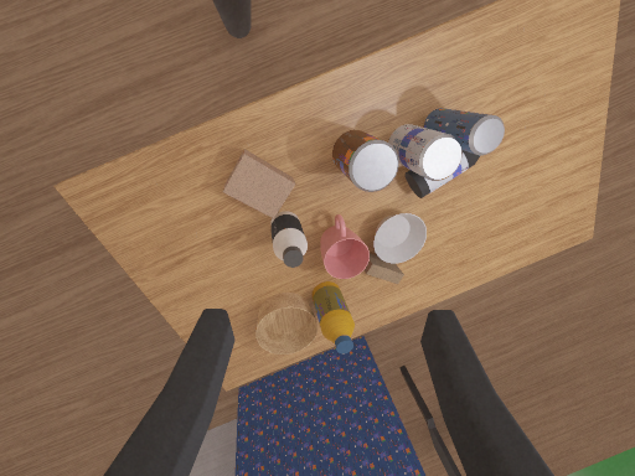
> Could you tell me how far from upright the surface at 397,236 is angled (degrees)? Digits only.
89
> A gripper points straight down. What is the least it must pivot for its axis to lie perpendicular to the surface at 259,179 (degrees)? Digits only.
0
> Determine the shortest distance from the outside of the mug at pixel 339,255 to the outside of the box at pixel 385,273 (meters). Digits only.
0.024
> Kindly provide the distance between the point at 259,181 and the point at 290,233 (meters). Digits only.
0.095
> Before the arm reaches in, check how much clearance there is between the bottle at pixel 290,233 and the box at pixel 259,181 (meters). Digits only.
0.010
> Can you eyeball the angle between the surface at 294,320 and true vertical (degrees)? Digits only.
90
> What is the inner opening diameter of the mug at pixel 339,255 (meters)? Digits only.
0.080
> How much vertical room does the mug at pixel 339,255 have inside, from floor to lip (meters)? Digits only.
0.069
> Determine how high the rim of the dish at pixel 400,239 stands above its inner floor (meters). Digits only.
0.034
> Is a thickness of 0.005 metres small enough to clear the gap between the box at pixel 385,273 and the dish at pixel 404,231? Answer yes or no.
Yes
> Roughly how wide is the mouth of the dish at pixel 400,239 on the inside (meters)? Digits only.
0.102
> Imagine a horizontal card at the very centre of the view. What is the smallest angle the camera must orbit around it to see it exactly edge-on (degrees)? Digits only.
61
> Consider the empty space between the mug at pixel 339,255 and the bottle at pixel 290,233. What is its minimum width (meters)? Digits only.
0.039
